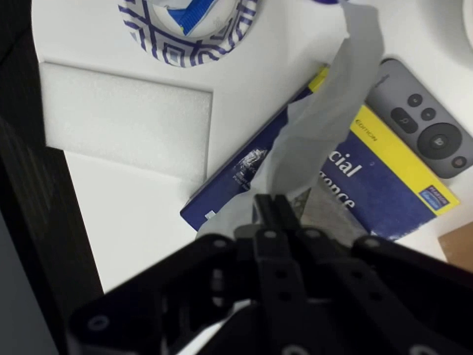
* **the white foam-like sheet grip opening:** 11.5 centimeters
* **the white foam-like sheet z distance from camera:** 46.2 centimeters
